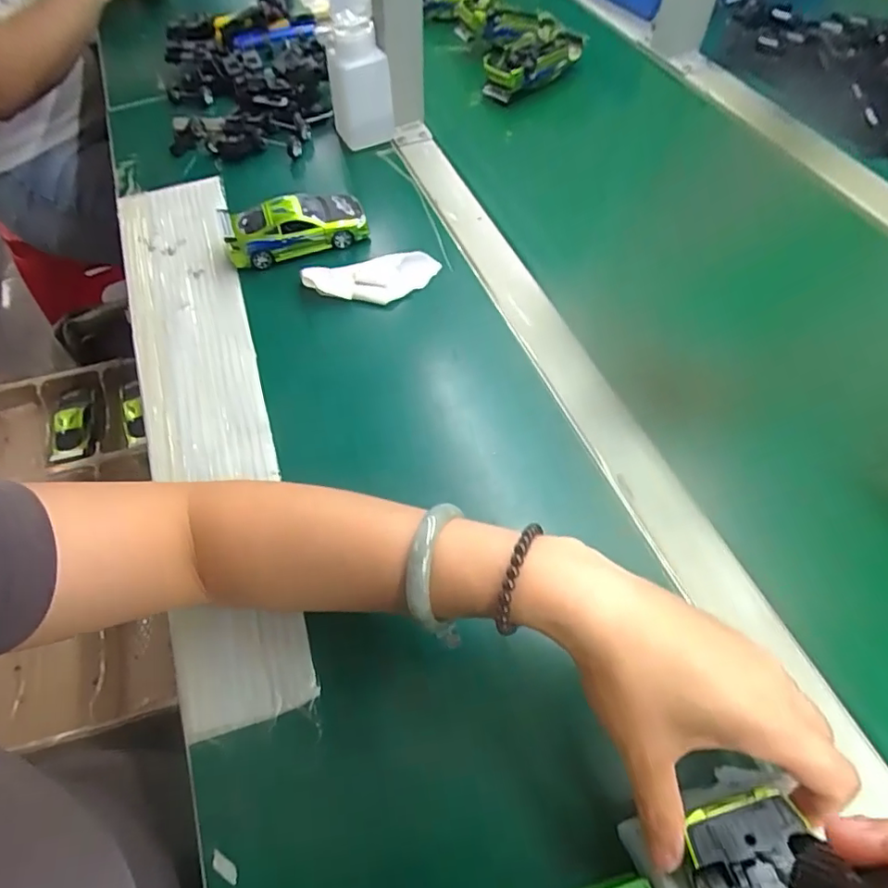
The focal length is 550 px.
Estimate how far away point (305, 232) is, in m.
0.493
